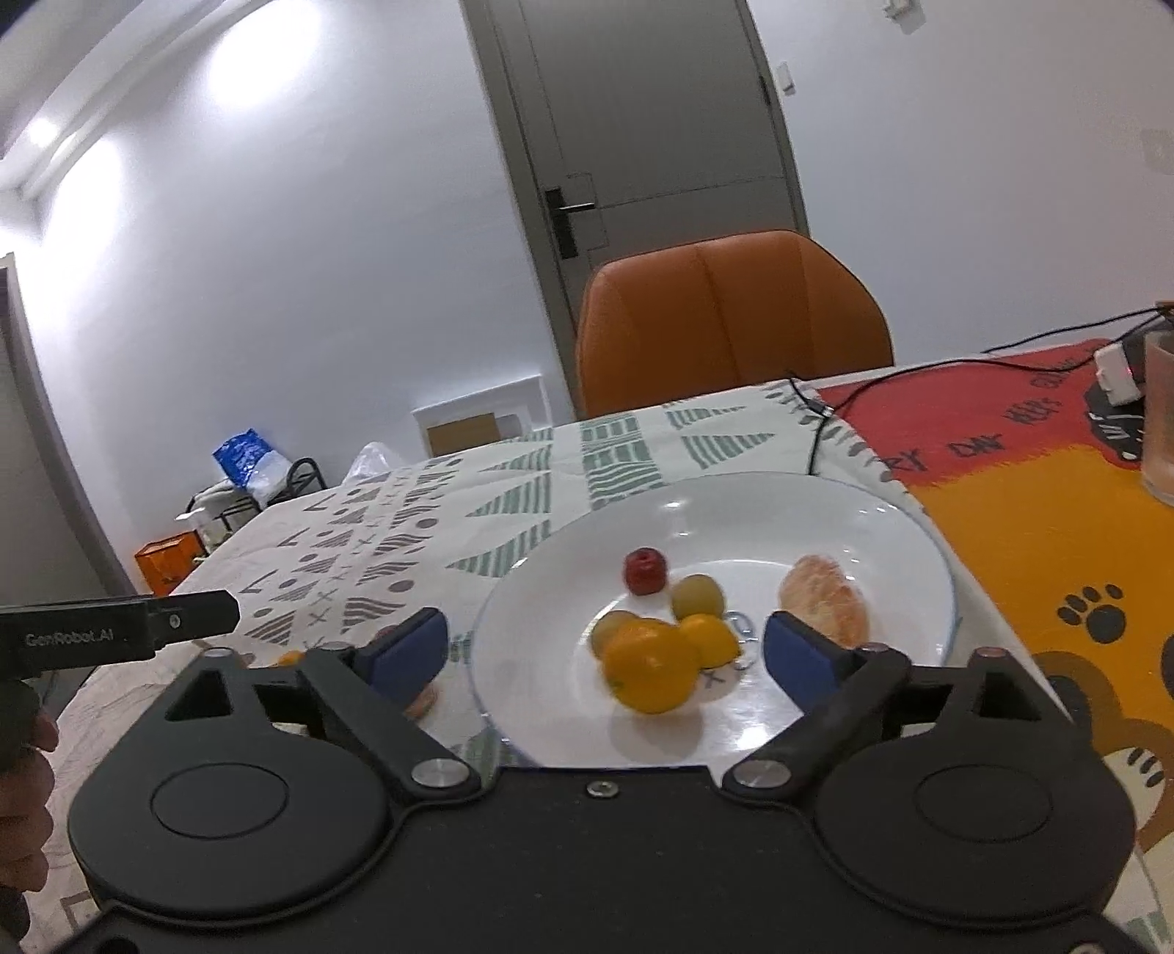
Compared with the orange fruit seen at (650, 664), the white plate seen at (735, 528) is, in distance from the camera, farther.
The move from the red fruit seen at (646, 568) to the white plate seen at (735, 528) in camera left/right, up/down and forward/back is 5.0 centimeters to the right, 1.9 centimeters up and 1.6 centimeters forward.
